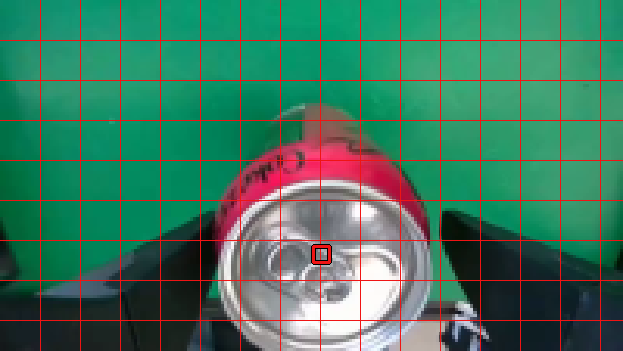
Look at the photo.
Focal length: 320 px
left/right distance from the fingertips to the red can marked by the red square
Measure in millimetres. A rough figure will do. left: 8 millimetres
